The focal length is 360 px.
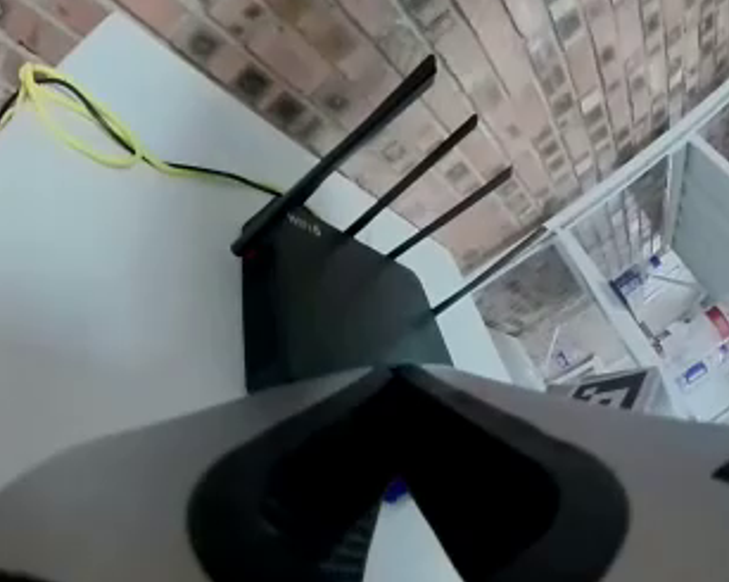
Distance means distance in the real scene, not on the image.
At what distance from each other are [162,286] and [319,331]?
0.115m

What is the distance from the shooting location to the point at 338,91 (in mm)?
451

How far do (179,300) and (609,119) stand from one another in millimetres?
863

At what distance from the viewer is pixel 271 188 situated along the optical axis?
15.48 inches

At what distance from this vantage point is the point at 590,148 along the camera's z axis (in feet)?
2.275

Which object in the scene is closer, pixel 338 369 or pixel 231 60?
pixel 338 369

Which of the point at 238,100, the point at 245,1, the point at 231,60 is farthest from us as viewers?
the point at 238,100

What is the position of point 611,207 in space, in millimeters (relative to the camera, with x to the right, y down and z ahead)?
(788, -225, 971)

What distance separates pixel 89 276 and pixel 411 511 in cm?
30.7

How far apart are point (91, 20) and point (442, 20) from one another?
45.7 centimetres

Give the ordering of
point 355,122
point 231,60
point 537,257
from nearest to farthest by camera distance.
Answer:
point 231,60 < point 355,122 < point 537,257

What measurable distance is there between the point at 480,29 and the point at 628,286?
1.005 meters

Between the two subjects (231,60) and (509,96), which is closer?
(231,60)

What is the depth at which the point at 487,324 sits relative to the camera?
1.462 m

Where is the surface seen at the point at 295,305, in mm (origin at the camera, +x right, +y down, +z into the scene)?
(-50, 11, 269)

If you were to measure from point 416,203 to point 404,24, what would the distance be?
37.1cm

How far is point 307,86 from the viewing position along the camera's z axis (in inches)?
17.14

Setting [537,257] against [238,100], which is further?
[537,257]

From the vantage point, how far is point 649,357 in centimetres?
66.1

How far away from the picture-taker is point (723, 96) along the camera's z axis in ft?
1.857

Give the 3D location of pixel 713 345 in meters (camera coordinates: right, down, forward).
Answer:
(0.896, 0.211, 0.730)

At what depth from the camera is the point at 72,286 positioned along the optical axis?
0.183 meters

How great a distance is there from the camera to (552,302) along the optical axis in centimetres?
150.0
